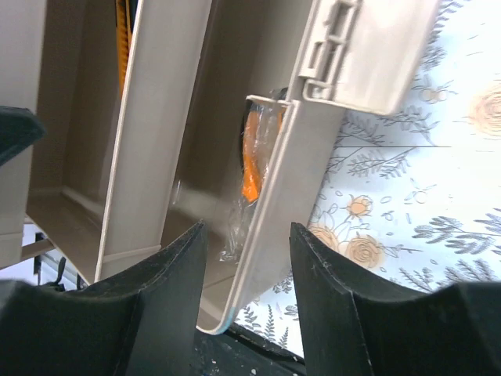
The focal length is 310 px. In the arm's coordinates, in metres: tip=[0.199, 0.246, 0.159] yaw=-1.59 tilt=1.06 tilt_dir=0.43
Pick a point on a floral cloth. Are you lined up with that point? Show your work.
Floral cloth: pixel (408, 205)
Spot straight below the gripper: (353, 219)
Error right in the image ≈ 0.044 m
Error up in the image ≈ 0.012 m
Image right, in the arm's axes = (cos(yaw), sin(yaw)) = (cos(-1.59), sin(-1.59)) = (-0.019, -1.000)
Image up, in the arm's axes = (-sin(yaw), cos(yaw)) = (1.000, -0.019)
Move = error right · image right + error up · image up = 0.044 · (-0.019, -1.000) + 0.012 · (1.000, -0.019) = (0.011, -0.044) m
Goal = tip + move = (0.199, 0.246) + (0.011, -0.044) = (0.210, 0.202) m
Length of the move = √(0.011² + (-0.044)²) = 0.045 m
Lined up (within 0.02 m)? 0.045 ≥ 0.02, so no
